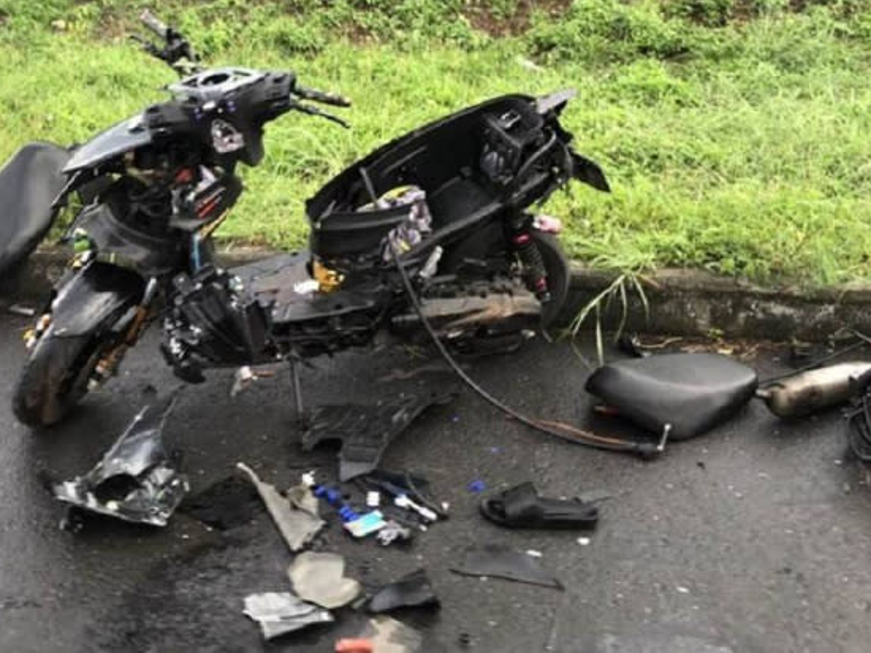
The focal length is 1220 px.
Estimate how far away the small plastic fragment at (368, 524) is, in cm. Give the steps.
Opposite edges: (347, 531), (382, 514)
Actual span ≈ 12.6 cm
Span in pixels = √((382 - 347)² + (531 - 514)²) = 39 px
Distance from the camera = focal length · actual span / span in pixels = 1220 · 12.6 / 39 = 394.2 cm
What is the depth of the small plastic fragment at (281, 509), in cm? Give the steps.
Opposite edges: (242, 462), (300, 551)
Actual span ≈ 33.9 cm
Span in pixels = √((300 - 242)² + (551 - 462)²) = 106 px
Distance from the camera = focal length · actual span / span in pixels = 1220 · 33.9 / 106 = 390.2 cm
